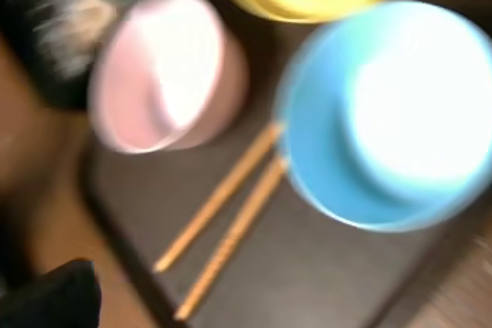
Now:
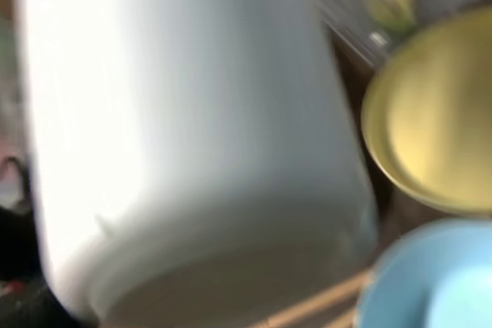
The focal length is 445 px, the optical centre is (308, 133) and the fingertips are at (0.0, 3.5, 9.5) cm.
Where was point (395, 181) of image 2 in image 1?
[273, 15]
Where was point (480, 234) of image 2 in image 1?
[377, 13]
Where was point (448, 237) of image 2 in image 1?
[349, 25]
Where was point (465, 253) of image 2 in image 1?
[366, 40]
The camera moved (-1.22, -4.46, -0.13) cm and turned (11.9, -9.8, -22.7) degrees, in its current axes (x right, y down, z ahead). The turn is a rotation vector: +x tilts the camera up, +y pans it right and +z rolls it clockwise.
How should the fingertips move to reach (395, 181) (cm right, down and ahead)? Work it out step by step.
In image 1: (273, 15)
Lens distortion: small
Corrected for the turn = (273, 15) rotated by (-11.9, 9.8, 22.7) degrees = (377, 118)
Disparity in y = 118 - 181 = -63 px
Pixels from centre = 118 - 133 = -15 px
Depth = (focal length * move down - pixels from centre * move ahead) / disparity = (445 * (-4.46) - (-15) * (-0.13)) / (-63) = (-1984.7 - 1.95) / (-63) = -1986.65 / (-63) = 31.5 cm
Right of the camera = (x - centre x) * depth / focal length = (395 - 308) * 31.5 / 445 = 6.2 cm
Down from the camera = (y - centre y) * depth / focal length = (181 - 133) * 31.5 / 445 = 3.4 cm
Offset = (right, down, depth) - fingertips = (6.2, 3.4, 31.5) - (0.0, 3.5, 9.5) = (6.2, -0.1, 22.0) cm
Would closing now pinch that exact spot? no
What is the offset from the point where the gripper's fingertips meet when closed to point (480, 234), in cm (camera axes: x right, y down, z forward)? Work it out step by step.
In image 1: (377, 13)
Lens distortion: small
Corrected for the turn = (377, 13) rotated by (-11.9, 9.8, 22.7) degrees = (478, 154)
Disparity in y = 154 - 234 = -80 px
Pixels from centre = 154 - 133 = 21 px
Depth = (focal length * move down - pixels from centre * move ahead) / disparity = (445 * (-4.46) - 21 * (-0.13)) / (-80) = (-1984.7 - (-2.73)) / (-80) = -1981.97 / (-80) = 24.8 cm
Right of the camera = (x - centre x) * depth / focal length = (480 - 308) * 24.8 / 445 = 9.6 cm
Down from the camera = (y - centre y) * depth / focal length = (234 - 133) * 24.8 / 445 = 5.6 cm
Offset = (right, down, depth) - fingertips = (9.6, 5.6, 24.8) - (0.0, 3.5, 9.5) = (9.6, 2.1, 15.3) cm
Would closing now pinch that exact spot? no
